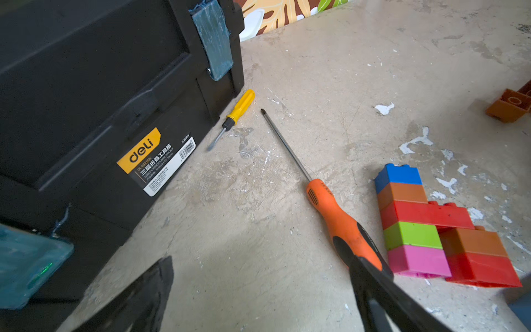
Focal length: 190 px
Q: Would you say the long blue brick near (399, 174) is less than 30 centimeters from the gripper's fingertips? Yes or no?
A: yes
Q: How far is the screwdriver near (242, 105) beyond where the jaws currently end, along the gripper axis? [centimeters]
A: It's 24.2 centimeters.
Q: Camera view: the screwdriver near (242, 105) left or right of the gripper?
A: The screwdriver near (242, 105)? left.
